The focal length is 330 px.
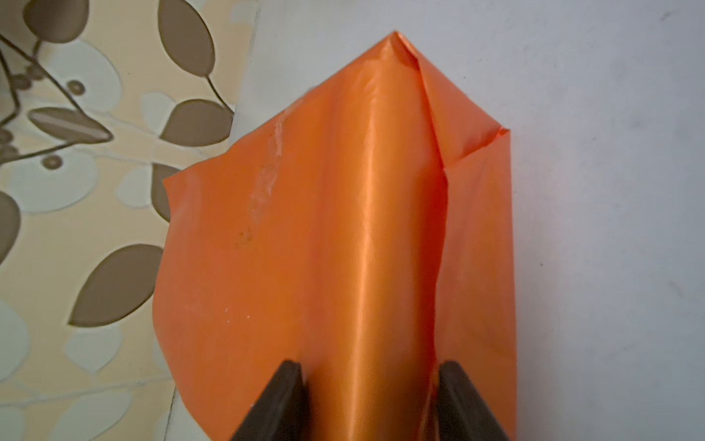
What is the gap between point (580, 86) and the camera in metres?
0.121

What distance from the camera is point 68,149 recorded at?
41.4 cm

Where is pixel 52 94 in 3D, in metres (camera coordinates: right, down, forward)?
(-0.354, -0.141, 0.402)

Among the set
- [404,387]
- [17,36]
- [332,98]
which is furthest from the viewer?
[17,36]

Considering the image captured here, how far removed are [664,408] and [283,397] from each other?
0.105 meters

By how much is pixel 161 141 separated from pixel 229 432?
0.427m

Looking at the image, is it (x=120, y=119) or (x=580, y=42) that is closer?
(x=580, y=42)

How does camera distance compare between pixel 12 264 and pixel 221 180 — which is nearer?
pixel 221 180

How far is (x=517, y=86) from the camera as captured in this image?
0.142 meters

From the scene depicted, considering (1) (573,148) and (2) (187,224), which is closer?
(1) (573,148)

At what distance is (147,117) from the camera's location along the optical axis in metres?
0.458

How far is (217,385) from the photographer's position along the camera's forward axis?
0.532ft

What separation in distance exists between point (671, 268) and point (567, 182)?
40mm

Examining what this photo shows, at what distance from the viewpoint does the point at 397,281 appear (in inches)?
3.67

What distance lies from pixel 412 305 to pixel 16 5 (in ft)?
1.800

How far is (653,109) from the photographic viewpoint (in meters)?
0.102

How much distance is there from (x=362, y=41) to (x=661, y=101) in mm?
206

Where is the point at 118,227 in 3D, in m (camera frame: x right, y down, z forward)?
(-0.302, 0.006, 0.449)

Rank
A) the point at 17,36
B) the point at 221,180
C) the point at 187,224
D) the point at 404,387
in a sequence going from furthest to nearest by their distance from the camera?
the point at 17,36
the point at 187,224
the point at 221,180
the point at 404,387

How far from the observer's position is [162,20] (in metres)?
0.461

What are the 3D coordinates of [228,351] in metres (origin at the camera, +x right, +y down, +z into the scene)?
(-0.054, 0.054, 0.156)

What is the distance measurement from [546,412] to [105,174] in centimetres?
51.1

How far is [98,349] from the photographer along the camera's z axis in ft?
1.479
